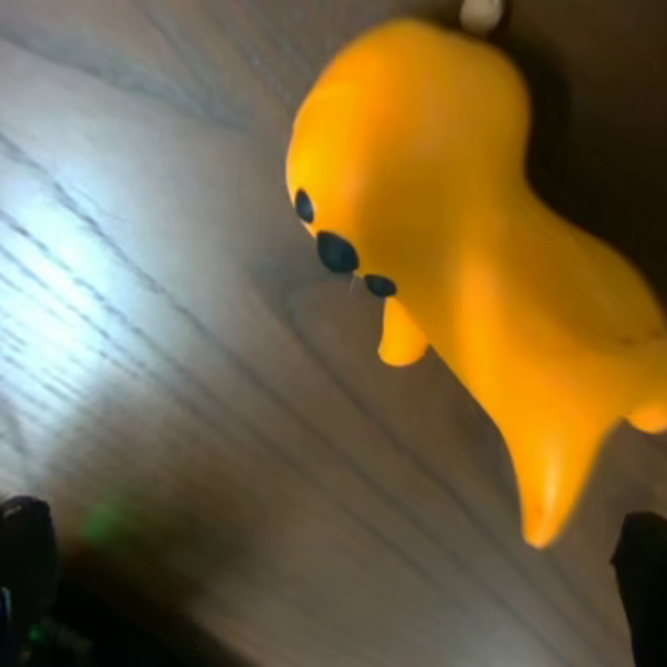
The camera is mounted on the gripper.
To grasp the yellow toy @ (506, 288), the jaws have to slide right.
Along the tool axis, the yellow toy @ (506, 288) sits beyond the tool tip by 7.3 centimeters.
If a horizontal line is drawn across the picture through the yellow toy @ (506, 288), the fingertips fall below it.
